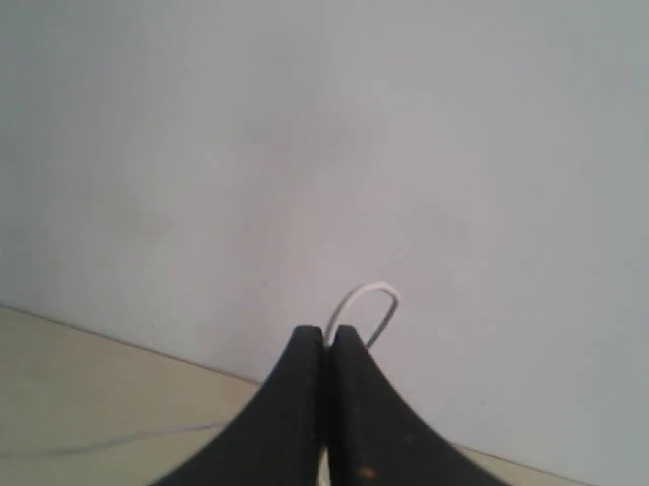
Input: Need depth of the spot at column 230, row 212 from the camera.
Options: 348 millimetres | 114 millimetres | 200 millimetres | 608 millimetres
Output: 608 millimetres
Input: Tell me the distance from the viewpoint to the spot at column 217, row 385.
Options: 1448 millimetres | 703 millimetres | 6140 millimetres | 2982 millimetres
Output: 703 millimetres
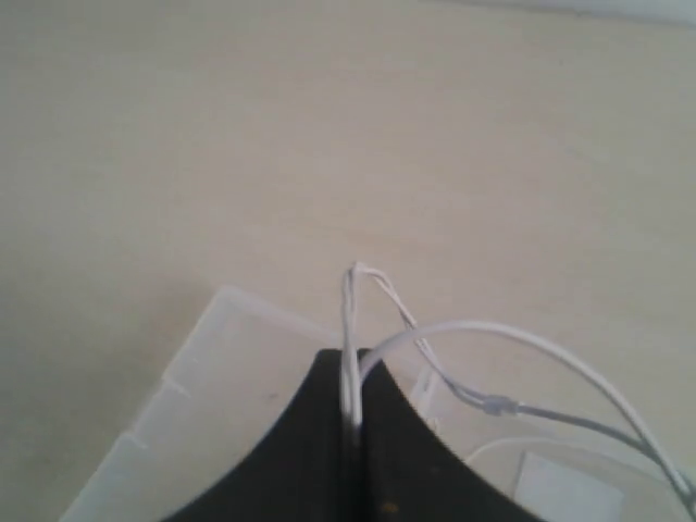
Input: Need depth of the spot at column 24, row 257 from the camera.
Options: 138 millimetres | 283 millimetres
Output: 283 millimetres
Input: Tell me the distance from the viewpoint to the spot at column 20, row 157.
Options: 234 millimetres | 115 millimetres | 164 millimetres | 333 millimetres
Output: 333 millimetres
